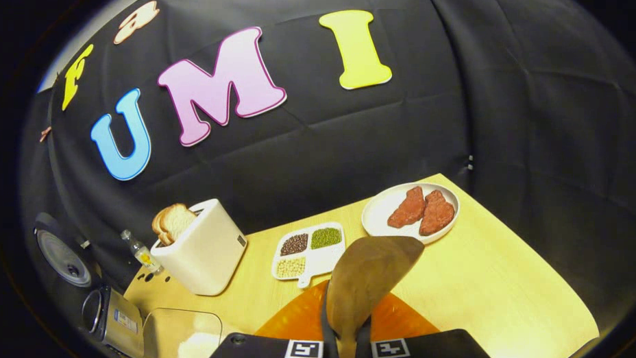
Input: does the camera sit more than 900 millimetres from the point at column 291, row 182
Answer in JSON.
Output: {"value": false}
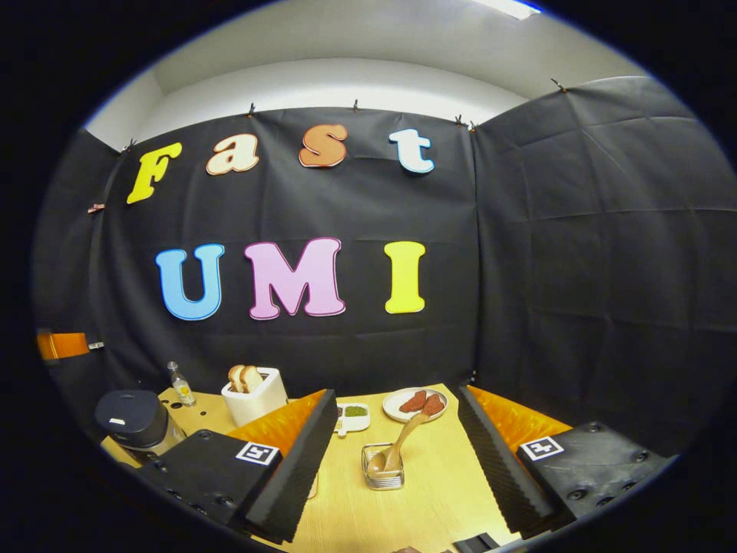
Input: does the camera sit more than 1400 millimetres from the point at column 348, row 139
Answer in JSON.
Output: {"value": false}
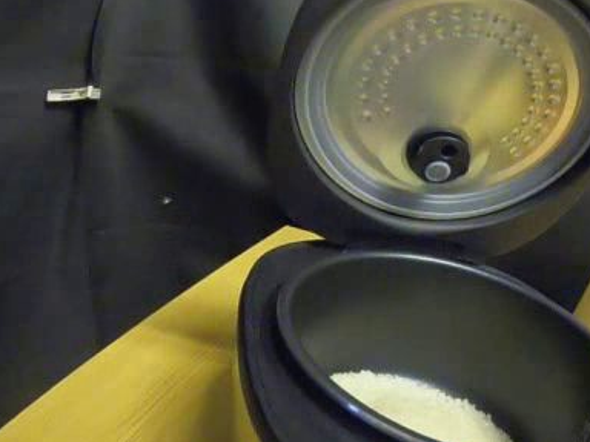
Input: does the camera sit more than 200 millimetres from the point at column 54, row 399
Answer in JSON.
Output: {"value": true}
